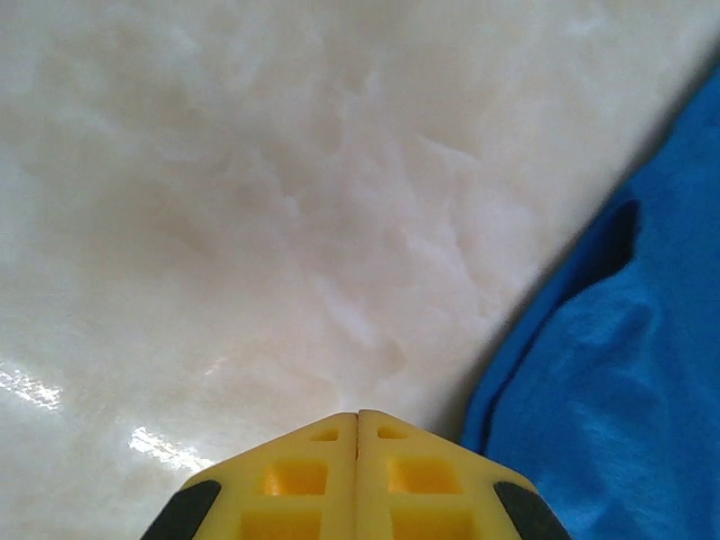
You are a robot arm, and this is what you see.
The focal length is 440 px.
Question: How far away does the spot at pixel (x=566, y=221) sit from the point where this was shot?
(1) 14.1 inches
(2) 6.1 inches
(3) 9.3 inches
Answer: 2

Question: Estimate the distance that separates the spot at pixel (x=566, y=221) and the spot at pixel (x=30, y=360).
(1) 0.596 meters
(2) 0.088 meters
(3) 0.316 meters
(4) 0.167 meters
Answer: 4

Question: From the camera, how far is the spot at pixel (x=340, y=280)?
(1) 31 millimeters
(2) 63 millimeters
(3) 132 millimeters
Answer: 3

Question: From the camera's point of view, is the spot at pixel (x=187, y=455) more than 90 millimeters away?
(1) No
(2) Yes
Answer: 2

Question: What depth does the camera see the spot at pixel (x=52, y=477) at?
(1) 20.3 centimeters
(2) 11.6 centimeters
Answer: 2

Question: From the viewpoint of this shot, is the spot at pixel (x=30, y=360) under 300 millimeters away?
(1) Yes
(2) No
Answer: 1

